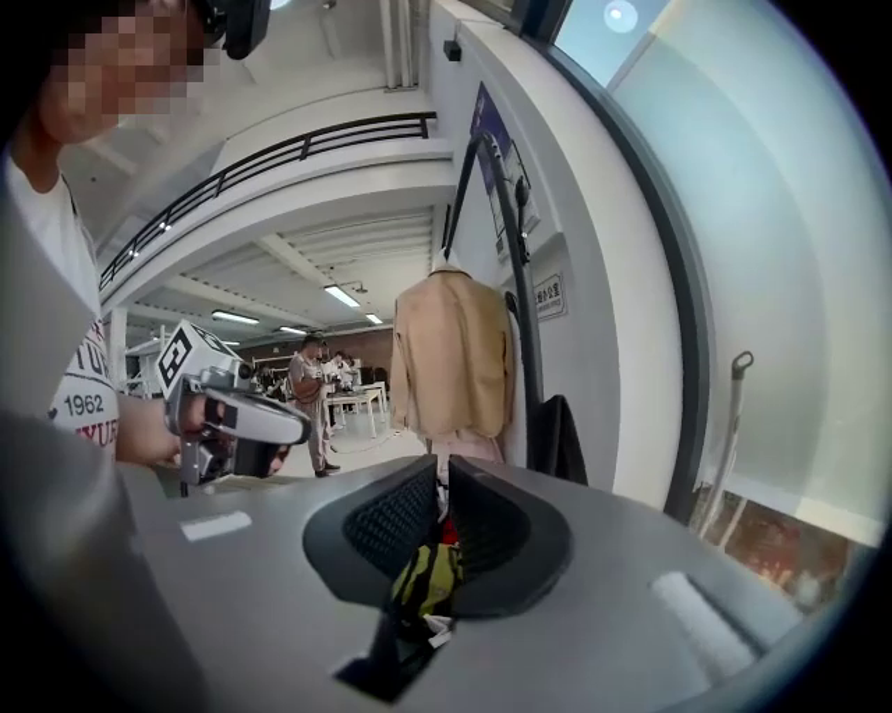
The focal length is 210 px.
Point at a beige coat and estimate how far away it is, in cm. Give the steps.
Location: (453, 350)
Edges: (452, 268), (452, 432)
Apparent size = 432 - 268 = 164 px
True size ≈ 73.5 cm
Depth = focal length * true size / apparent size = 210 * 73.5 / 164 = 94.1 cm
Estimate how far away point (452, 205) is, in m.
1.695
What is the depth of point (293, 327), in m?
5.182
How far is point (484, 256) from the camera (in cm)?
103.0
